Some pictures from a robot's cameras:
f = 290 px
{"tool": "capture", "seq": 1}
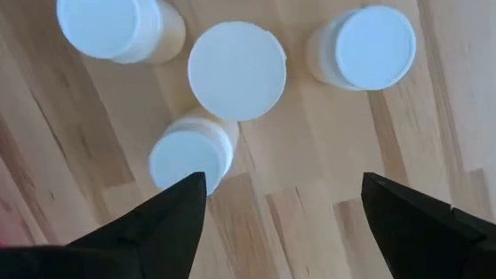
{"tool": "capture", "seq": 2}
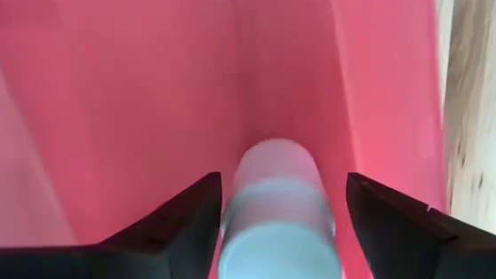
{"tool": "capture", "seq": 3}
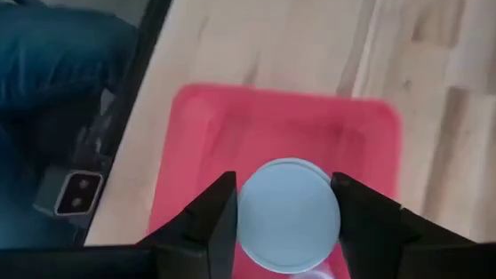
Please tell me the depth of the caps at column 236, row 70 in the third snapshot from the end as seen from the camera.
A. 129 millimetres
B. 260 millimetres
A. 129 millimetres
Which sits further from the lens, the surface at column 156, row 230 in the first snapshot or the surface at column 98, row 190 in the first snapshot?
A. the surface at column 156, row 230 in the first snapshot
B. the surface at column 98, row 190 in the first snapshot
B. the surface at column 98, row 190 in the first snapshot
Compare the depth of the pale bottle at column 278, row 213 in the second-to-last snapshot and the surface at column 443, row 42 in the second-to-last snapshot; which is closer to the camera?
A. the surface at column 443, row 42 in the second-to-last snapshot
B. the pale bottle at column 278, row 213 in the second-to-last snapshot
B. the pale bottle at column 278, row 213 in the second-to-last snapshot
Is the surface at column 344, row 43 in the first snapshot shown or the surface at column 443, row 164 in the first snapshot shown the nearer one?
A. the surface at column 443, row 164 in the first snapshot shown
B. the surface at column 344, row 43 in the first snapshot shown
B. the surface at column 344, row 43 in the first snapshot shown
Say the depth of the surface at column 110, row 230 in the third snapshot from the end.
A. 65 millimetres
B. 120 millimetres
A. 65 millimetres
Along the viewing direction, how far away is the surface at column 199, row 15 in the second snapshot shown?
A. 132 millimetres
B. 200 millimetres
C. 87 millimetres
A. 132 millimetres
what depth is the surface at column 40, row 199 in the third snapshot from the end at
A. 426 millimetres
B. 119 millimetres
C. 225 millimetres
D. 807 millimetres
C. 225 millimetres
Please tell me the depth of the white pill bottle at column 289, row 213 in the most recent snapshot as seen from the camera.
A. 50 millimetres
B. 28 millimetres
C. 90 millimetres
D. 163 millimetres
C. 90 millimetres
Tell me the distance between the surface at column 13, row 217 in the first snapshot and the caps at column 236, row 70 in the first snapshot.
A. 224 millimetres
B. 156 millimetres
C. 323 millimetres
A. 224 millimetres
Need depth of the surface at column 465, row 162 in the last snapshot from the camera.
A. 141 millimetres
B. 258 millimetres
B. 258 millimetres
